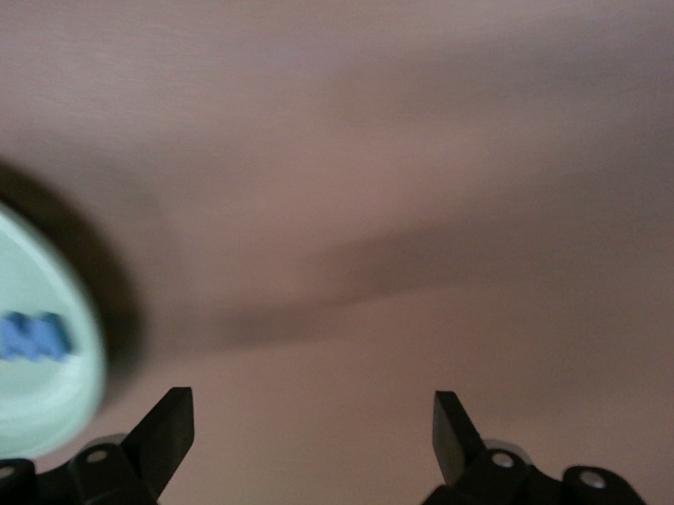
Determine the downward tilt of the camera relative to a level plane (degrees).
66°
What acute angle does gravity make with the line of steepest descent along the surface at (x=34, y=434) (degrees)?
34°
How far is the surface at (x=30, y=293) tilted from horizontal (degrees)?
3°
